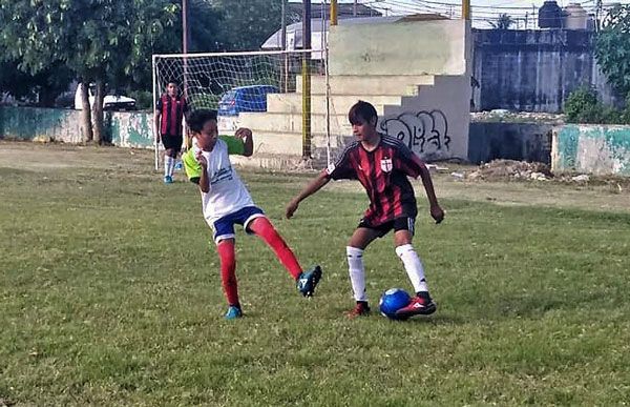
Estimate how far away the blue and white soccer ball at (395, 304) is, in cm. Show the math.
Opposite edges: (379, 302), (410, 302)
Physical size ≈ 21.5 cm
Size in pixels = 410 − 379 = 31 px
Focal length ≈ 1090 px
Depth = focal length × physical size ÷ size in pixels = 1090 × 21.5 ÷ 31 = 756.0 cm
